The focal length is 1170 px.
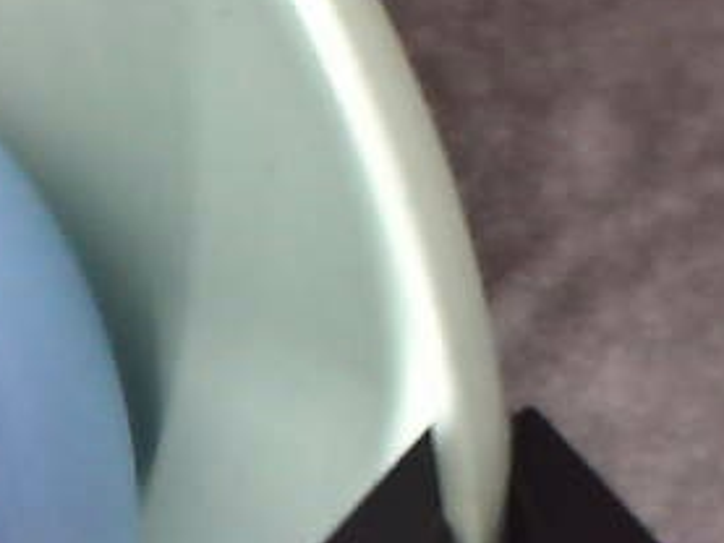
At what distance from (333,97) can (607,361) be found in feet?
0.150

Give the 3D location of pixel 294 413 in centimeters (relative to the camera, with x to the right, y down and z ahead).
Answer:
(-0.7, 1.5, 12.9)

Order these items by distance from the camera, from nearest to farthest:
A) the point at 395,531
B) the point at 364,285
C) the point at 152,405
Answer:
the point at 395,531 < the point at 364,285 < the point at 152,405

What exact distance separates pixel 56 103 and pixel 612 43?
0.065 m

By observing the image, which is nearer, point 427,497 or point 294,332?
point 427,497

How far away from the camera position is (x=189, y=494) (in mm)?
142

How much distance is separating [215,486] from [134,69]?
0.048 meters

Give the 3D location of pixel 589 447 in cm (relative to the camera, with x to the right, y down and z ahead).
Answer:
(2.7, 2.1, 13.9)

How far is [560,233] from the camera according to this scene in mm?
134

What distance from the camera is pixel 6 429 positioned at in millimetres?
107

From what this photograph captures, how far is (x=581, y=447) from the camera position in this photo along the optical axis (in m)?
0.139

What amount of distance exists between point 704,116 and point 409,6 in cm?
3.8

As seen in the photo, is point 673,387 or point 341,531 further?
point 673,387

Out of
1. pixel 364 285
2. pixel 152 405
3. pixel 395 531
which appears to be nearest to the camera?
pixel 395 531

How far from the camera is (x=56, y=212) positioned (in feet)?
0.478

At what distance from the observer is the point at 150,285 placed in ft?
0.456

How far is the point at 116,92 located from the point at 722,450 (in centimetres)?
7.9

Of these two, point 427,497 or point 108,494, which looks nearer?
point 427,497

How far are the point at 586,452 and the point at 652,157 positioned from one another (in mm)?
37

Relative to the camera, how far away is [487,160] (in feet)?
0.448

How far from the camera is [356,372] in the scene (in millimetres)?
122

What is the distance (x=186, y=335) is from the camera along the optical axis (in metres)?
0.137

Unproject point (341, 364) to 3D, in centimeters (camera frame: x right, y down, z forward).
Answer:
(-0.2, 0.9, 12.3)
